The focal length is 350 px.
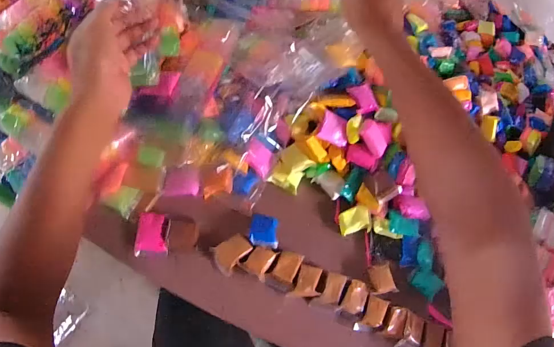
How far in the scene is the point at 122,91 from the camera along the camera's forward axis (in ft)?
1.101

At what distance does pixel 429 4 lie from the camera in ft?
2.720

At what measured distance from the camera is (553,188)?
1.945 ft

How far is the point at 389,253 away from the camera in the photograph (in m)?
0.603

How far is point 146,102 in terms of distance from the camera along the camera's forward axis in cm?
54.2

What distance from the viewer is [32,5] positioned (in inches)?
16.29

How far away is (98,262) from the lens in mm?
1080

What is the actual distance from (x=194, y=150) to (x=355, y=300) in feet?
1.207

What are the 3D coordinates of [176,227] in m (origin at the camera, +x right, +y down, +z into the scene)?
(-0.165, 0.091, 0.562)

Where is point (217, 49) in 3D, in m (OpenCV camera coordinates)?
(-0.106, -0.226, 0.610)

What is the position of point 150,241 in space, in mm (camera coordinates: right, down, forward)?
(-204, 114, 541)

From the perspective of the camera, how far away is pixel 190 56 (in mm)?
596

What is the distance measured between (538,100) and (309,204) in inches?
29.65

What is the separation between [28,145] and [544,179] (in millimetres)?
1013

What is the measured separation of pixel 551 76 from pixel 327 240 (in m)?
0.836

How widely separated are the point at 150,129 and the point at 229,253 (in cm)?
24.3

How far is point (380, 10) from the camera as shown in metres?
0.379
